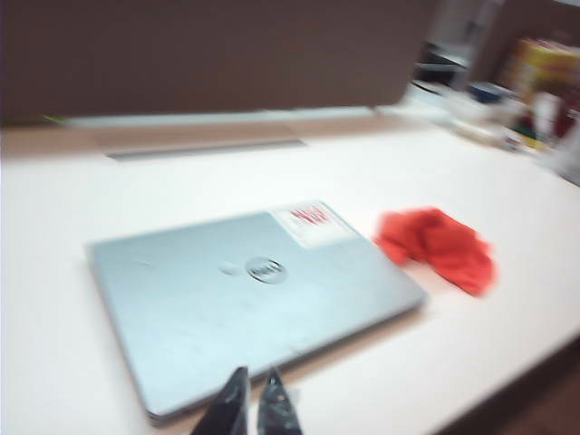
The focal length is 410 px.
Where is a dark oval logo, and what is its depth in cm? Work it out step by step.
Location: (266, 271)
Endpoints: (247, 264), (285, 276)
Size in pixels = sqrt((285 - 247)**2 + (276 - 264)**2) = 40 px
Actual size ~ 4.6 cm
Distance = focal length * actual size / size in pixels = 410 * 4.6 / 40 = 47.1 cm
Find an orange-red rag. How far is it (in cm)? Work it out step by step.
Location: (423, 235)
Endpoints: (381, 221), (493, 267)
Size in pixels = sqrt((493 - 381)**2 + (267 - 221)**2) = 121 px
Actual size ~ 16.8 cm
Distance = focal length * actual size / size in pixels = 410 * 16.8 / 121 = 56.9 cm
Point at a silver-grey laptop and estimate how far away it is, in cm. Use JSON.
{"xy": [256, 290], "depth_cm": 44.0}
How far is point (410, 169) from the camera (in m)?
0.84
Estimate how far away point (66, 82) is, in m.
0.68
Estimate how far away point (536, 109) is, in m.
1.11
